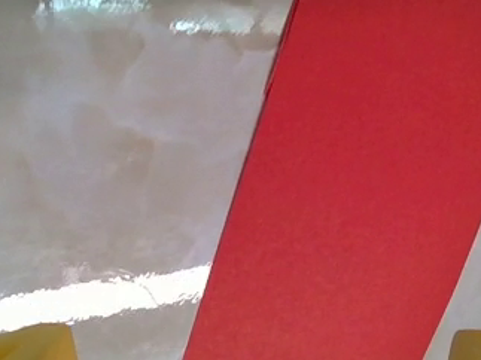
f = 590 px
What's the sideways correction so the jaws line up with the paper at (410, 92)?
Right 4.7 centimeters
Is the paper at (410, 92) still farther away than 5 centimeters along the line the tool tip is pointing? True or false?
True
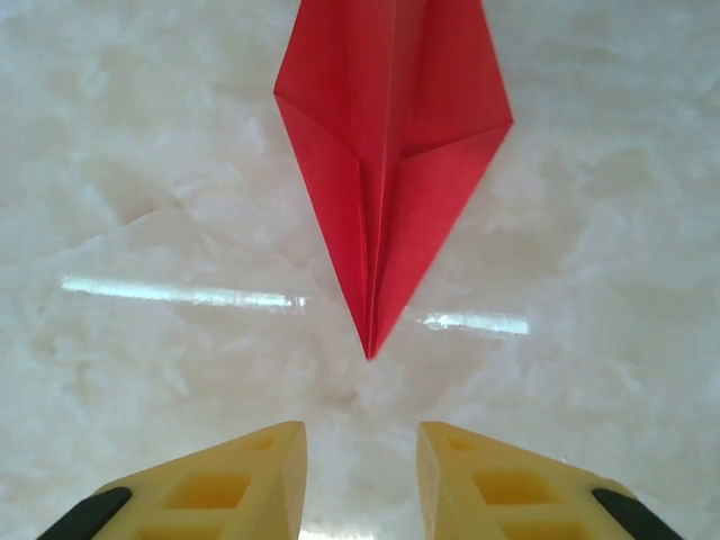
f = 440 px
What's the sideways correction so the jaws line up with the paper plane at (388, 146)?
Right 1.2 centimeters
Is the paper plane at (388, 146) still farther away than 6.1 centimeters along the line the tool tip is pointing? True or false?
True
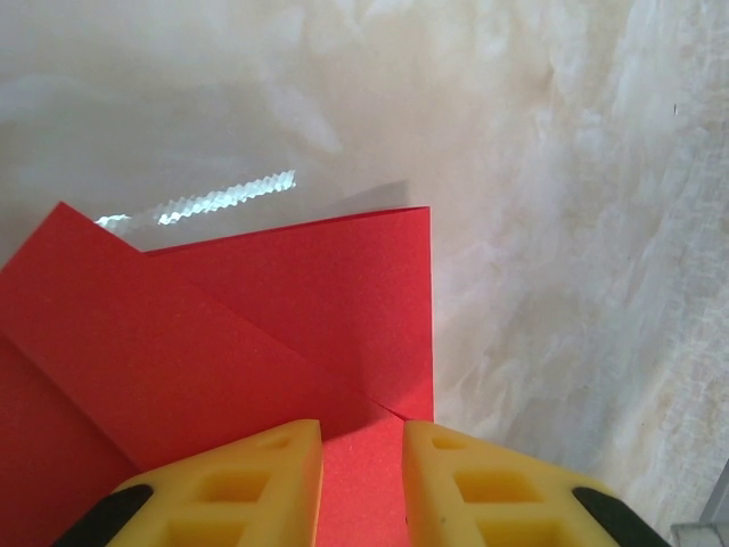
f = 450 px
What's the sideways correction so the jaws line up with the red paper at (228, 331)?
Left 2.3 centimeters
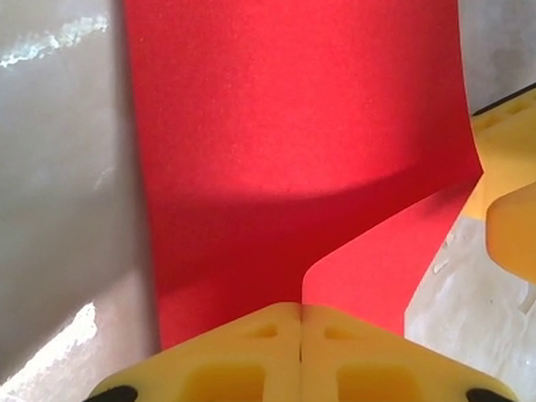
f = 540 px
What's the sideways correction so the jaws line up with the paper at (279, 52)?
Left 0.5 centimeters
